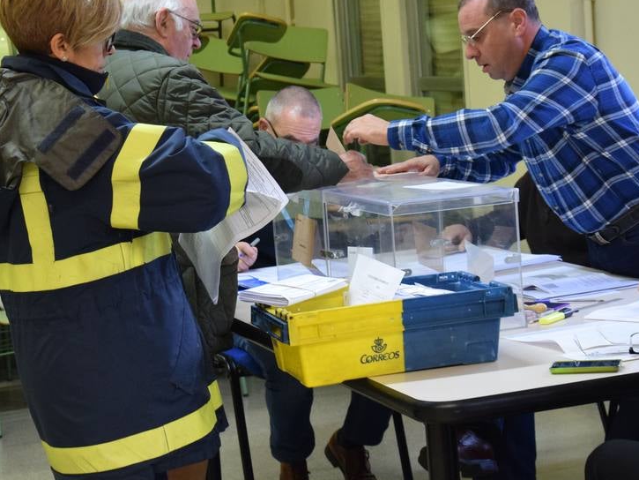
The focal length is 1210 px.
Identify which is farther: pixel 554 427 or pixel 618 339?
pixel 554 427

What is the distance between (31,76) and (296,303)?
68cm

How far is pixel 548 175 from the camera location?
335cm

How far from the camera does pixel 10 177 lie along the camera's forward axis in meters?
2.03

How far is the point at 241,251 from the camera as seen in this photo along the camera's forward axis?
10.3 feet

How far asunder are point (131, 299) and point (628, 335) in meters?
1.03

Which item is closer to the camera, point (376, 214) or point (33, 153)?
point (33, 153)

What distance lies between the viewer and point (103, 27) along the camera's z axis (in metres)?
2.11

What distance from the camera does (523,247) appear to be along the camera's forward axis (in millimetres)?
4905

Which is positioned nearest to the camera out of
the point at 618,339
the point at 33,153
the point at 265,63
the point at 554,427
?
the point at 33,153

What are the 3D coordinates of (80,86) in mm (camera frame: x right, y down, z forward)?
(-412, -264, 2092)

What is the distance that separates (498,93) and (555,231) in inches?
92.3

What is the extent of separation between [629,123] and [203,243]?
54.0 inches

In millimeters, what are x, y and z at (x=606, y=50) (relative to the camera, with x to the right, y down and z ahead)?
(1226, -806, 5075)

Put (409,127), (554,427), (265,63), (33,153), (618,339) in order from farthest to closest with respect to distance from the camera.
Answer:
(265,63)
(554,427)
(409,127)
(618,339)
(33,153)

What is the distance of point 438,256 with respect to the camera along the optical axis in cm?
282

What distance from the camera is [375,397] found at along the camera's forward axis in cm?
229

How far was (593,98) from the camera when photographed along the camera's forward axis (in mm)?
3164

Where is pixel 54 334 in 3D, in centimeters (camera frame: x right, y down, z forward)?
(-46, 16, 211)

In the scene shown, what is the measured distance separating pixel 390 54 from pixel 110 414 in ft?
17.5

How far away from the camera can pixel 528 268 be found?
129 inches

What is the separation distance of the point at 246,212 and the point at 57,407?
1.63 feet

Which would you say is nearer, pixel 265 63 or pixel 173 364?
pixel 173 364
